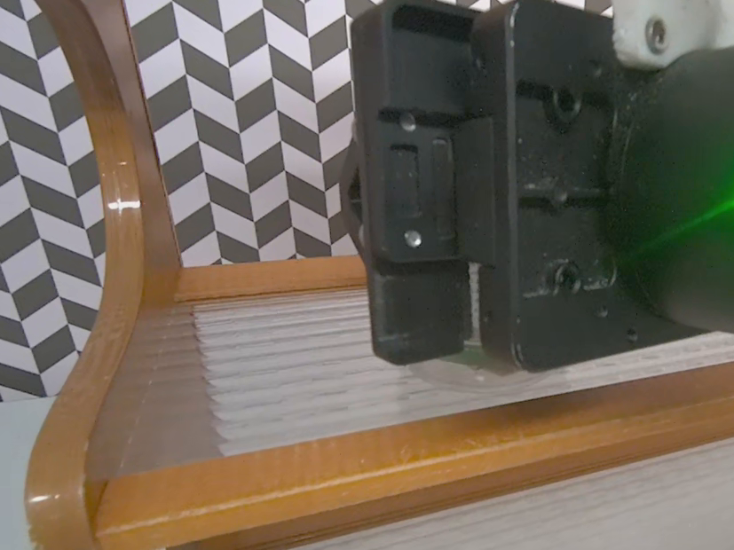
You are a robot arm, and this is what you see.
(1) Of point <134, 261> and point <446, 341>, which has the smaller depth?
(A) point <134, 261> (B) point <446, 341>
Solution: (B) point <446, 341>
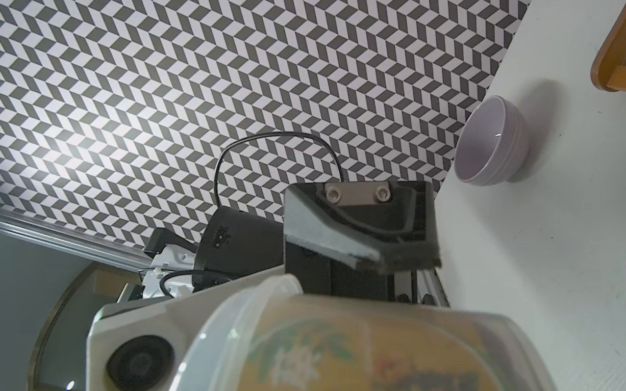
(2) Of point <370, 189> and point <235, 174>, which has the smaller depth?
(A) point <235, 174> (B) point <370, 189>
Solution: (B) point <370, 189>
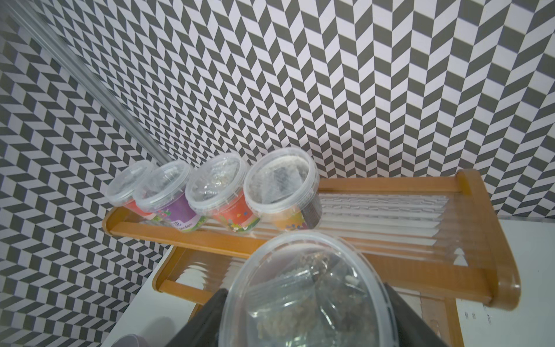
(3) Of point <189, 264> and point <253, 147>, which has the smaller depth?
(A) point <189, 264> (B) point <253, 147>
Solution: (A) point <189, 264>
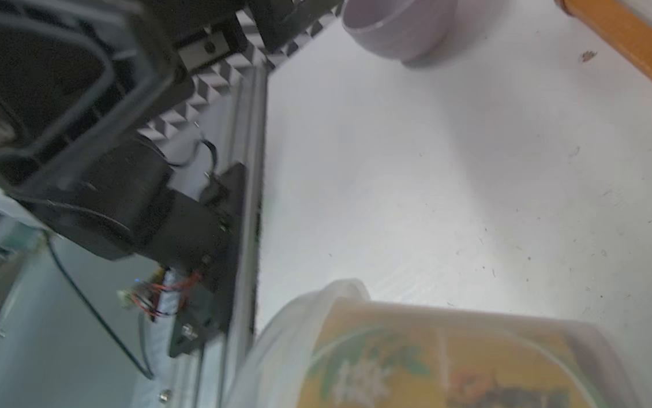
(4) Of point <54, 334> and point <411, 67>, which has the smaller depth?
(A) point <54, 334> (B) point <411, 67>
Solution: (B) point <411, 67>
